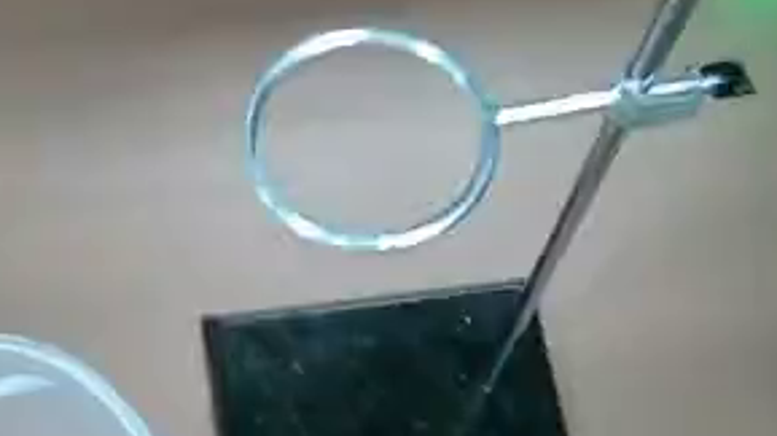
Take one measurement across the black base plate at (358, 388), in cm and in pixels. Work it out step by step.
Physical size ~ 20.3 cm
Edges: (216, 420), (553, 384)
Size in pixels = sqrt((553 - 216)**2 + (420 - 384)**2) = 339 px
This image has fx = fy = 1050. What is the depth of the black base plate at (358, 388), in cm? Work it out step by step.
Distance from the camera = focal length * physical size / size in pixels = 1050 * 20.3 / 339 = 62.9 cm
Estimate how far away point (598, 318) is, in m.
0.650
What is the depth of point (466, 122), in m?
0.711
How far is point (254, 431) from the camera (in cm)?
61.6
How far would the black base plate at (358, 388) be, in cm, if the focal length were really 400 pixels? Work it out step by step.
Distance from the camera = focal length * physical size / size in pixels = 400 * 20.3 / 339 = 24.0 cm
